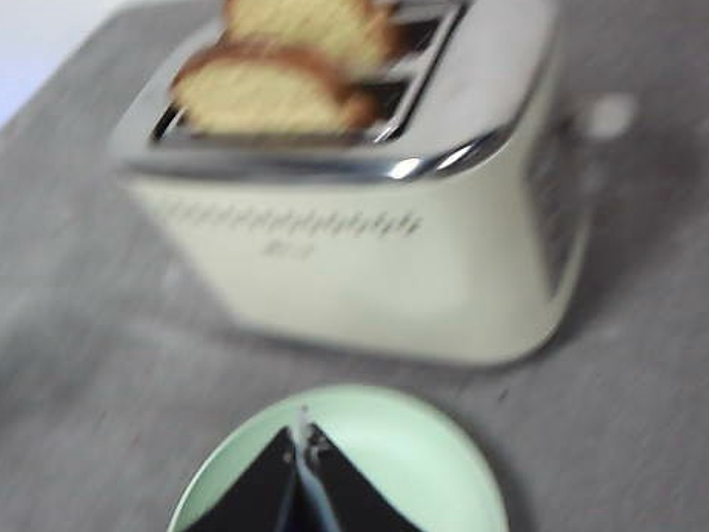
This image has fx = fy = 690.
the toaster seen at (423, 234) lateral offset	right by 0.060 metres
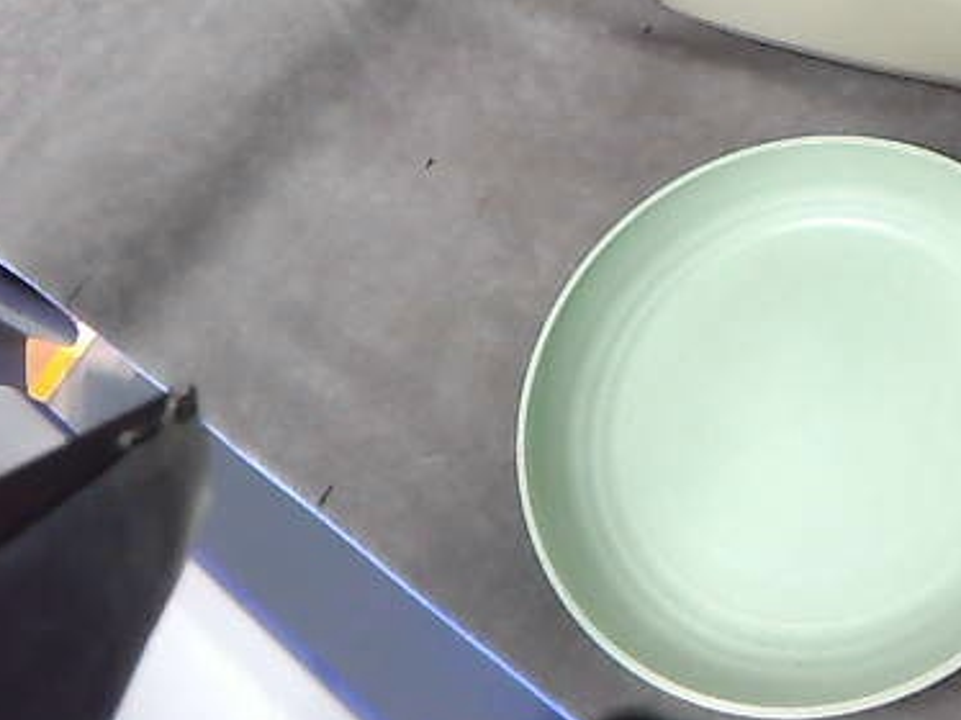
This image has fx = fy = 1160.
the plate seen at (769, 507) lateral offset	right by 0.053 metres
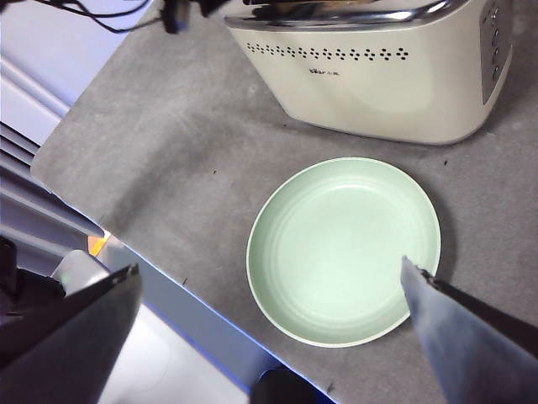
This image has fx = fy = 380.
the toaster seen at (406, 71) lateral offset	right by 0.108 metres
